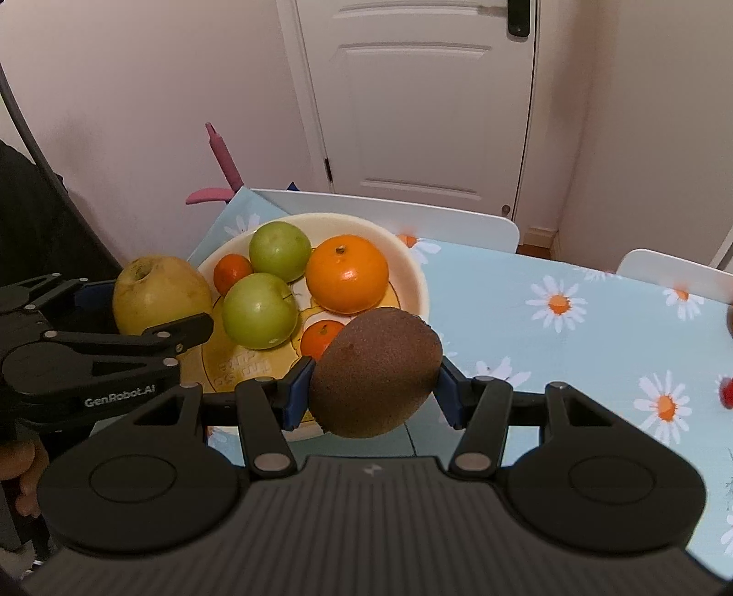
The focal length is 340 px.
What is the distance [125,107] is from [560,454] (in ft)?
2.79

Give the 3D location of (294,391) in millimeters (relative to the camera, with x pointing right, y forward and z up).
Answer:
(-24, 103, -35)

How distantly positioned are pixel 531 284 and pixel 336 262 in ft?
0.54

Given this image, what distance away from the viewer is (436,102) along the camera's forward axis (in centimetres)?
102.2

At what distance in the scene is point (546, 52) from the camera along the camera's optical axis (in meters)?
0.75

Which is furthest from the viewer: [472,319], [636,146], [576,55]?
[576,55]

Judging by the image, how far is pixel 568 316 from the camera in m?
0.25

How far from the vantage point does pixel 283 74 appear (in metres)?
1.03

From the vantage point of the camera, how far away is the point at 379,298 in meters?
0.25

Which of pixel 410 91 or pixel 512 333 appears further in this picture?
pixel 410 91

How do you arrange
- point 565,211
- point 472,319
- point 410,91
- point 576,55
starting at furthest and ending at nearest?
point 565,211 > point 410,91 > point 576,55 > point 472,319

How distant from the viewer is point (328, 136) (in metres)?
1.26

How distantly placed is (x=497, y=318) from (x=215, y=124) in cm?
91.0

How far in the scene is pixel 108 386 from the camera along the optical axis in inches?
3.81

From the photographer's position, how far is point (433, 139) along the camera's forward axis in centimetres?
113.7

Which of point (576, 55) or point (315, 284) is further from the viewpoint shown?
point (576, 55)

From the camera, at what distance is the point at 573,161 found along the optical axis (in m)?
0.99

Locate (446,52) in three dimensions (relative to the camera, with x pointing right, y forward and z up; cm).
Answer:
(23.7, 87.5, 71.4)

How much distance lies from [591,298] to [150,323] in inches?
12.94

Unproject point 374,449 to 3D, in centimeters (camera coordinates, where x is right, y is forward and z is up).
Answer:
(0.3, 20.1, -10.8)

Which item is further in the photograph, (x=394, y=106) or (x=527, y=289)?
(x=394, y=106)

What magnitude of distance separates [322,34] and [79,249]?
3.276 feet

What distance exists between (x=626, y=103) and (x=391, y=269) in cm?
73.7
